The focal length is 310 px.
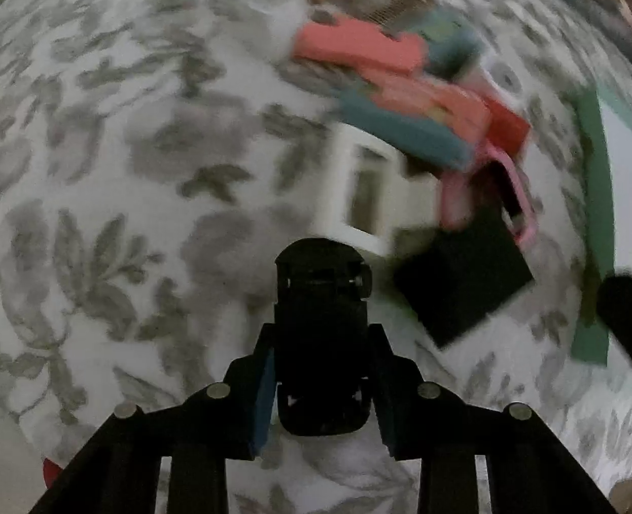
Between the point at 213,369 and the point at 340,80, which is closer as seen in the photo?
the point at 213,369

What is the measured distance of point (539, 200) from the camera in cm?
13.9

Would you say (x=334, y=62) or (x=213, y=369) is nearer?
(x=213, y=369)

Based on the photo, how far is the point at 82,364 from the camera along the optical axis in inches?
4.15

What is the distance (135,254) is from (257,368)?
0.073 metres

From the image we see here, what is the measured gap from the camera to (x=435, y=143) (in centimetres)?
11.2

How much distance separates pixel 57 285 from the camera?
0.357 feet

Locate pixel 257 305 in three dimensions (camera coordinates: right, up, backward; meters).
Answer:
(-0.023, -0.019, -0.118)

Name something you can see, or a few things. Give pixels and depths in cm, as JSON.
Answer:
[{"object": "matt black box", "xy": [463, 280], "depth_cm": 10.5}, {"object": "floral bedspread", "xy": [82, 189], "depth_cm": 11.6}, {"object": "black toy car", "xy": [321, 336], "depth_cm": 10.4}]

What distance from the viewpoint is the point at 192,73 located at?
129 millimetres

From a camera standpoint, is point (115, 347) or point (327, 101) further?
point (327, 101)

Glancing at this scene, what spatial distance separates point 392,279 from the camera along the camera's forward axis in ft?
0.403

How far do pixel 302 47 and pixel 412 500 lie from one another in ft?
0.756

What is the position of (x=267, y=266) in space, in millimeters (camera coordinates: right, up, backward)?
(-19, -4, -120)

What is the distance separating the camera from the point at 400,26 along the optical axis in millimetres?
146

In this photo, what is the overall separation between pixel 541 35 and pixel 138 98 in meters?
0.312

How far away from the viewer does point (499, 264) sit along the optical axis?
4.00 inches

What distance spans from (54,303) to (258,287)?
103 mm
